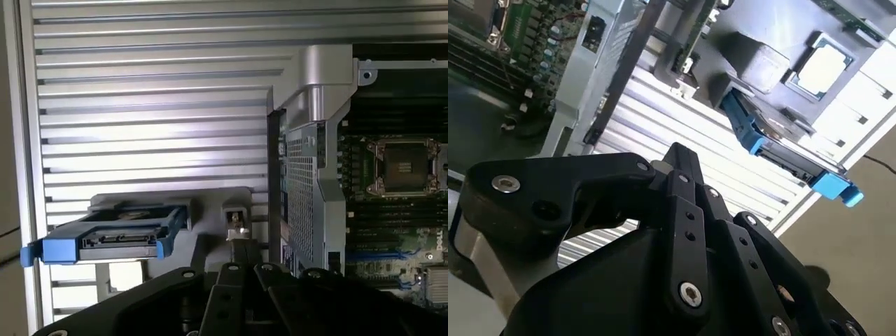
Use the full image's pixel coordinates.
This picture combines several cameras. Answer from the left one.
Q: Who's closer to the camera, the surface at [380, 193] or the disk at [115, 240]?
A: disk at [115, 240]
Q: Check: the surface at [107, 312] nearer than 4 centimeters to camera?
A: No
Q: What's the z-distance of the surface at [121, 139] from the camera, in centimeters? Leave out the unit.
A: 37.7
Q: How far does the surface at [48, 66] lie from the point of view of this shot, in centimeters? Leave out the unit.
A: 37.3
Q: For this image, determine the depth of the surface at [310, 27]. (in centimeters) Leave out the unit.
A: 37.1
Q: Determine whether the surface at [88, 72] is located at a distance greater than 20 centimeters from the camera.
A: Yes
